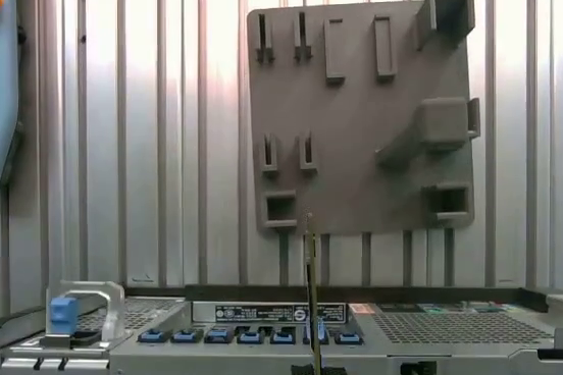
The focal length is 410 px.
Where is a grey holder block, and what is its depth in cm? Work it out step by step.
Position in the image: (447, 14)
Opposite edges: (416, 21), (475, 18)
Apparent size = sqrt((475 - 416)**2 + (21 - 18)**2) = 59 px
Real size ~ 5.0 cm
Depth = focal length * real size / apparent size = 410 * 5.0 / 59 = 34.7 cm
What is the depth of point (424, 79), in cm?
38.0
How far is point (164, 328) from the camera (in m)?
0.296
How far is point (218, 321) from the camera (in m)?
0.374
